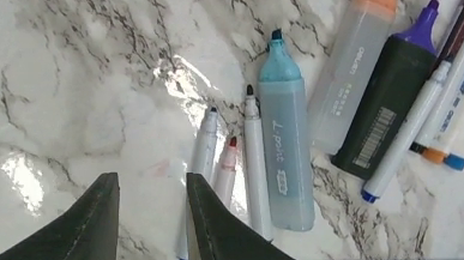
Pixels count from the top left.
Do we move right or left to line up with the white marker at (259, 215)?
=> Right.
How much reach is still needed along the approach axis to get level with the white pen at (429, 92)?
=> 8.4 centimetres.
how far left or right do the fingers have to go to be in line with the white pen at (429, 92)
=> Right: 13.9 centimetres.
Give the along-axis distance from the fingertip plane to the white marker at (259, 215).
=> 4.1 centimetres.
